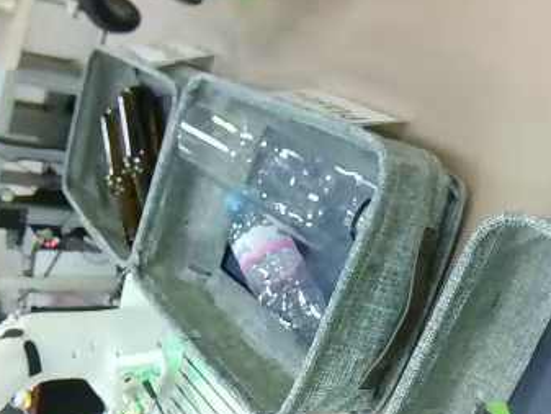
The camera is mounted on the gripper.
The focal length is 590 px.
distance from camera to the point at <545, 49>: 0.384 metres
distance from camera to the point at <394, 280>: 0.399 metres
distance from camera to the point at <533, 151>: 0.389 metres
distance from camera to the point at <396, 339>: 0.428 metres
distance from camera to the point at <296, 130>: 0.488 metres
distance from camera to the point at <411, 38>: 0.479 metres
